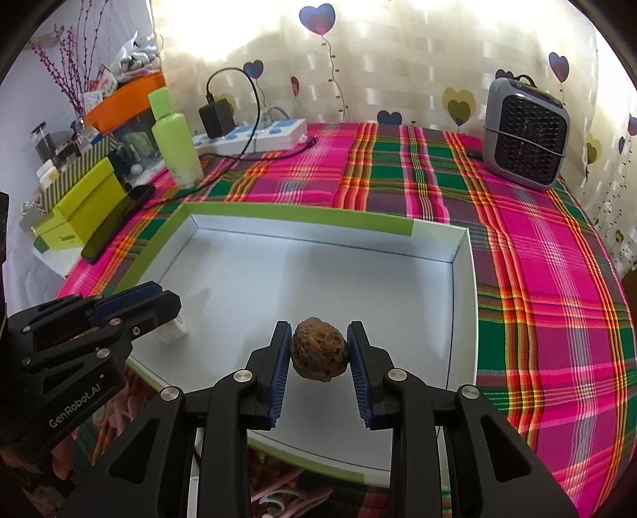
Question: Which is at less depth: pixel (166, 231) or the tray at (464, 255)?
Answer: The tray at (464, 255)

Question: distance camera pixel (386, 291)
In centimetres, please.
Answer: 15.6 cm

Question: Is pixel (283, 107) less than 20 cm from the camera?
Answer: Nope

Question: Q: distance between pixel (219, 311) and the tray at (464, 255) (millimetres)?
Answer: 170 mm

